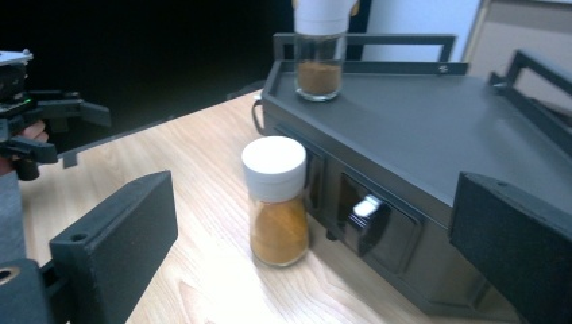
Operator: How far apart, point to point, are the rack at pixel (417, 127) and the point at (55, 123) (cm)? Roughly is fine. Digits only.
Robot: 53
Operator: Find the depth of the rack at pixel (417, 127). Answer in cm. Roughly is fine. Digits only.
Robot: 34
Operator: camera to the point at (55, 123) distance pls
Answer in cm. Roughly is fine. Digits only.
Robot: 46
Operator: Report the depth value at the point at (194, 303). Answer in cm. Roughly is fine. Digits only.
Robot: 30
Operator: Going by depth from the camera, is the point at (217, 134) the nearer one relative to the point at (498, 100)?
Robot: no
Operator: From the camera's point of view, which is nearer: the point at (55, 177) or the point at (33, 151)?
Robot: point at (33, 151)
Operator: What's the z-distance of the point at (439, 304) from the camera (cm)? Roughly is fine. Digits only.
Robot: 26
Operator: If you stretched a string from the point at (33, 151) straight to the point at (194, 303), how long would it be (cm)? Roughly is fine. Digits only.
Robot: 28
